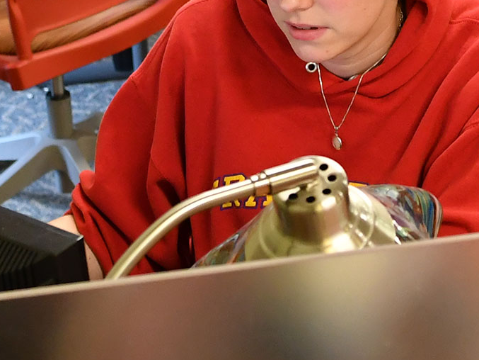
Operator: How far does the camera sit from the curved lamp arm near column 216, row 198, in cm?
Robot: 129.7 centimeters.
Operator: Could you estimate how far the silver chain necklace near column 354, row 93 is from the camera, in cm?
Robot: 198.8 centimeters.
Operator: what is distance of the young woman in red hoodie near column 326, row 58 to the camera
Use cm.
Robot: 190.7 centimeters.
